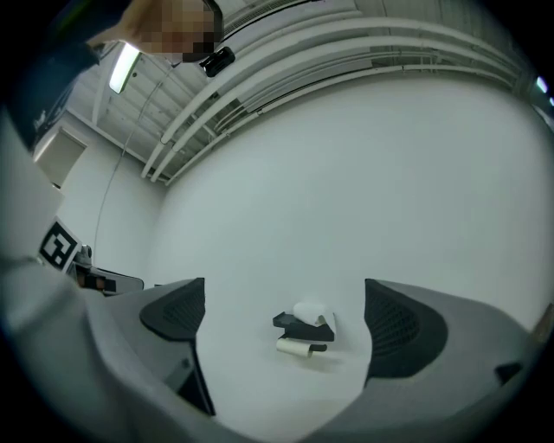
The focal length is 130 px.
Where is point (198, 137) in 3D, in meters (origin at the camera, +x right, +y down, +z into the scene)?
(-1.111, -1.121, 1.494)

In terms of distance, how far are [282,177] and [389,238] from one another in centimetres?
52.0

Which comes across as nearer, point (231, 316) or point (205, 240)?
point (231, 316)

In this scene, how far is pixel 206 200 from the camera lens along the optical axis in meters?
0.945

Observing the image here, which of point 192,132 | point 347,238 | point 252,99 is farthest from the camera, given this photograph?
point 192,132

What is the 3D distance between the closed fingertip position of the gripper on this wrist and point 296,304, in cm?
35.1

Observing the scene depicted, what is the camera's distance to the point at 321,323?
0.860ft

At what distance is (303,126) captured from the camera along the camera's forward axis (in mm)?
735

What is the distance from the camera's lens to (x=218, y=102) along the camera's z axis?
853 millimetres

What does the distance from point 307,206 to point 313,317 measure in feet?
1.260

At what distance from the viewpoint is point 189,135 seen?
109.4 cm

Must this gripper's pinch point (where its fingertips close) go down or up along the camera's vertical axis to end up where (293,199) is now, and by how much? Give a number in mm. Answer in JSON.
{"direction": "up", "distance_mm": 130}

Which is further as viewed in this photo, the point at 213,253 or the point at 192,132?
the point at 192,132

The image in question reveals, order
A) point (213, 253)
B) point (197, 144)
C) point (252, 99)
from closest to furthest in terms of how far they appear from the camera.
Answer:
point (213, 253)
point (252, 99)
point (197, 144)

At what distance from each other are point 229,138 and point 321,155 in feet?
3.773

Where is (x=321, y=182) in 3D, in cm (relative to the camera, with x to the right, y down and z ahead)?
(18.3, -14.4, 52.6)

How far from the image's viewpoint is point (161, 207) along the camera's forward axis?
1.732m

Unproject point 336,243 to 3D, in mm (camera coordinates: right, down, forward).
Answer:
(195, 89, 412)

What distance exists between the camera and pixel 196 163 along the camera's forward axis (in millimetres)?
1491

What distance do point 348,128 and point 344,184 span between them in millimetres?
371

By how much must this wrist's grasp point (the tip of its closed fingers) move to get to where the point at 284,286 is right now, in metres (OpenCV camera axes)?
(0.030, 0.198, 0.330)

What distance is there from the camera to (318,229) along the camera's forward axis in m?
0.459

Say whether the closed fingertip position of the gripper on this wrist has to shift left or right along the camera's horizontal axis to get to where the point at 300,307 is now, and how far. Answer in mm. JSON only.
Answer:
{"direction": "right", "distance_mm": 75}

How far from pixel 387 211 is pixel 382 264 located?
0.574 ft

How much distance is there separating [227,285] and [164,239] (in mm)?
1208

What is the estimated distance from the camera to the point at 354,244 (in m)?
0.383

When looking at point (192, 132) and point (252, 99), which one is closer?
point (252, 99)
